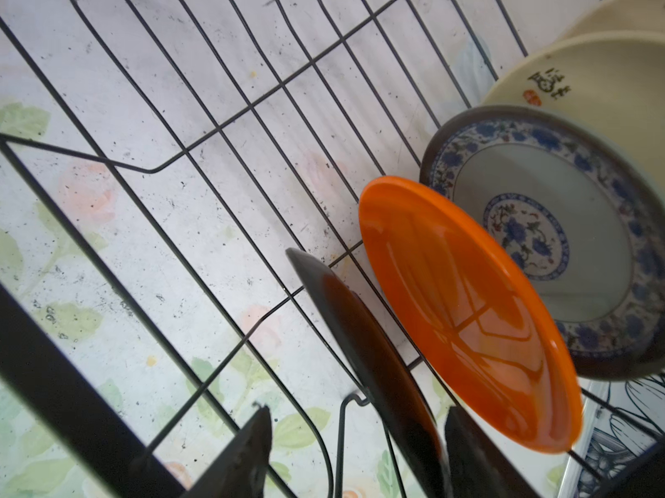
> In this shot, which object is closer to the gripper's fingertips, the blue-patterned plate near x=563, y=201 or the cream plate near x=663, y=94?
blue-patterned plate
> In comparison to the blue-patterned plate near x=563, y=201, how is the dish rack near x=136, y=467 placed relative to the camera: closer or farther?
closer
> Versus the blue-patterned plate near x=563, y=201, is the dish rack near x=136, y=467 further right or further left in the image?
left
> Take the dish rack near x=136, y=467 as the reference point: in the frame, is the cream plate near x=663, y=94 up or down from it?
up
